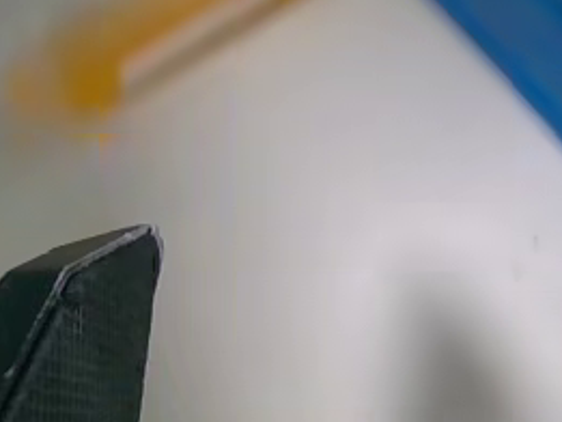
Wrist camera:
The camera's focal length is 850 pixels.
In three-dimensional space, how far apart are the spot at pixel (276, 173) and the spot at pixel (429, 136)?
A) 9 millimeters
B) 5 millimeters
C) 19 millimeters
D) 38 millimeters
D)
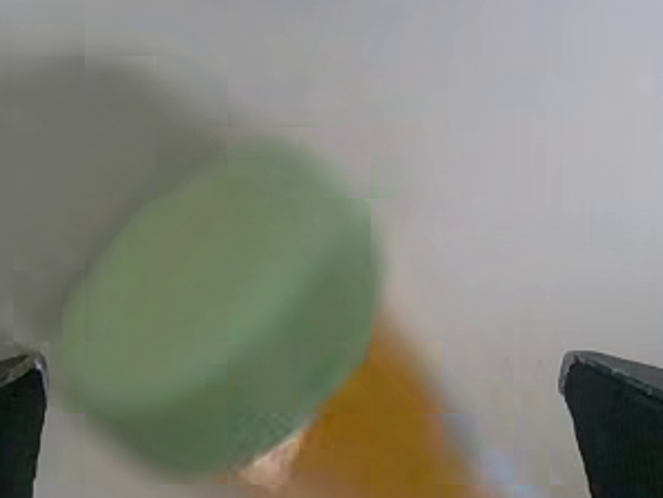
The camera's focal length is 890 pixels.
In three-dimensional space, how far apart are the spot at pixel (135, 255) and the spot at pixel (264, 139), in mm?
20 millimeters.
